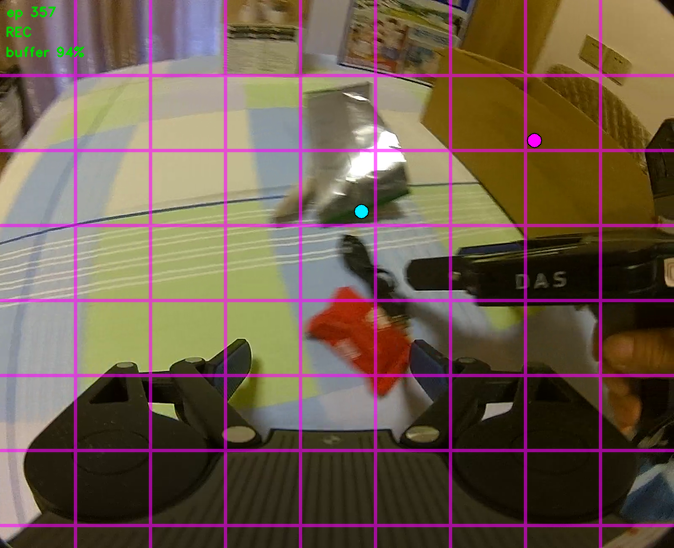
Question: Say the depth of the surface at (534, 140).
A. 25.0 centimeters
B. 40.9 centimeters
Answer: A.

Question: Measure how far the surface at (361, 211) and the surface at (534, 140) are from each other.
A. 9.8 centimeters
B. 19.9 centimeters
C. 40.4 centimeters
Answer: B.

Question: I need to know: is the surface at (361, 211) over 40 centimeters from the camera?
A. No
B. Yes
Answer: A.

